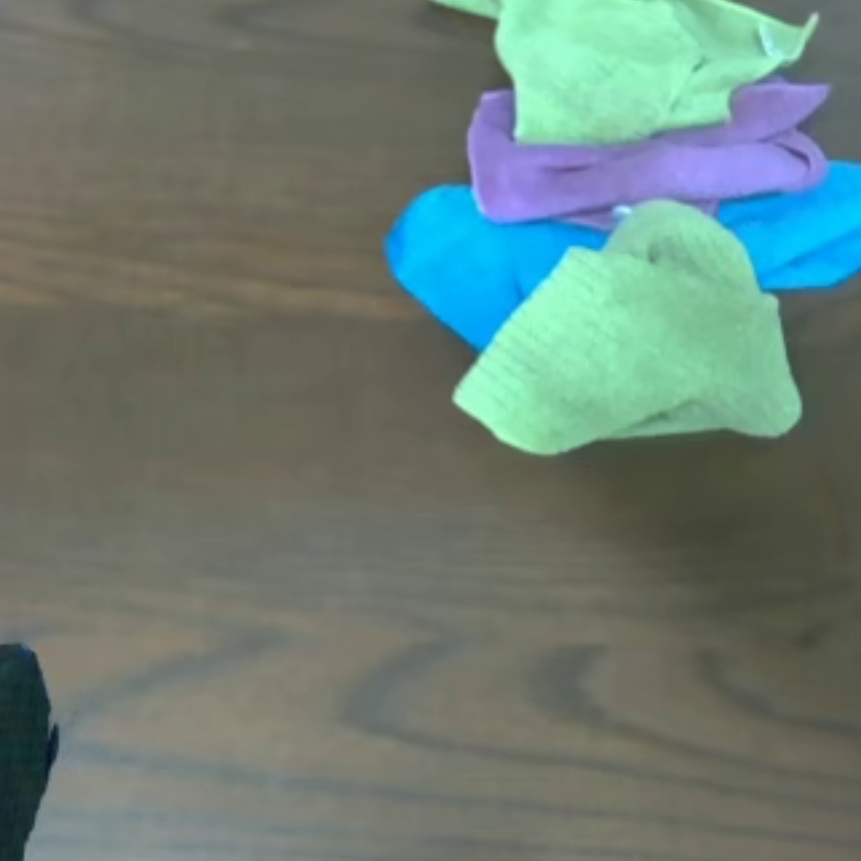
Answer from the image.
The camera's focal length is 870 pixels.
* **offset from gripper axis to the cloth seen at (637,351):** 8 cm right and 8 cm down
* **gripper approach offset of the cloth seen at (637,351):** 31 cm
